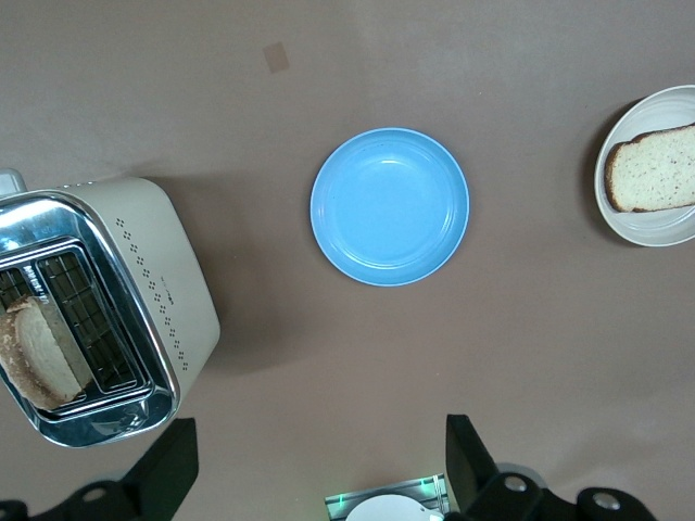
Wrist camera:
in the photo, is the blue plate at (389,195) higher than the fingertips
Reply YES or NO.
YES
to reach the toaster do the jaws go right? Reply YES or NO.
NO
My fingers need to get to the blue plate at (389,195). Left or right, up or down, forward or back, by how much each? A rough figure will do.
right by 6cm; up by 12cm; forward by 38cm
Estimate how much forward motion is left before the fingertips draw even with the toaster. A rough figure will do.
21cm
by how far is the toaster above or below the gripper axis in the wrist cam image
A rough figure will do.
up by 6cm
